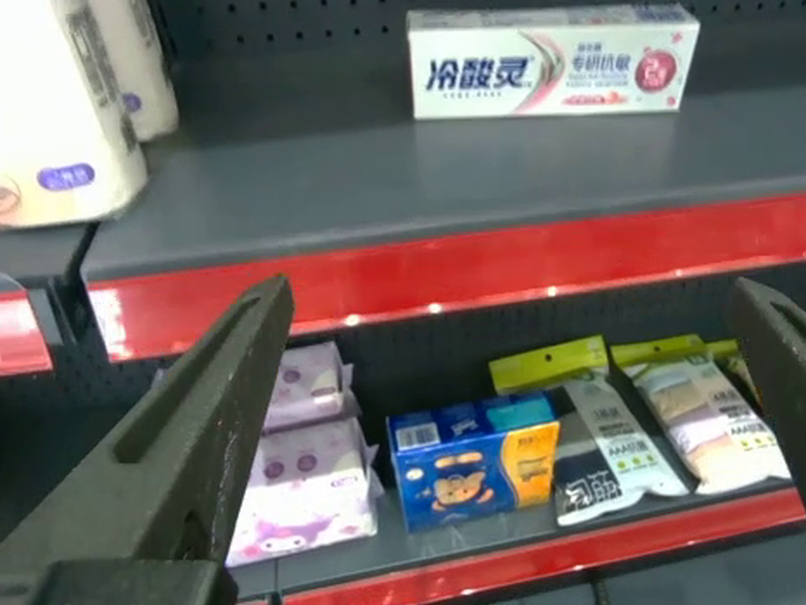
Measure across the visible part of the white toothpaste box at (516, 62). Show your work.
Actual span ≈ 19.1 cm
Endpoints: (413, 65), (691, 57)
Apparent span = √((691 − 413)² + (65 − 57)²) = 278 px
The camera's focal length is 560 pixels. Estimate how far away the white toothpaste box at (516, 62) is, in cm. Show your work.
Distance = focal length × actual span ÷ apparent span = 560 × 19.1 ÷ 278 = 38.5 cm
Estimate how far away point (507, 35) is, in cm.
36.5
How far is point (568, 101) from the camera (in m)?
0.40
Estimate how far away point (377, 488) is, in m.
0.61
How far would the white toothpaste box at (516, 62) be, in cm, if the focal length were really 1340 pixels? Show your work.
Distance = focal length × actual span ÷ apparent span = 1340 × 19.1 ÷ 278 = 92.1 cm
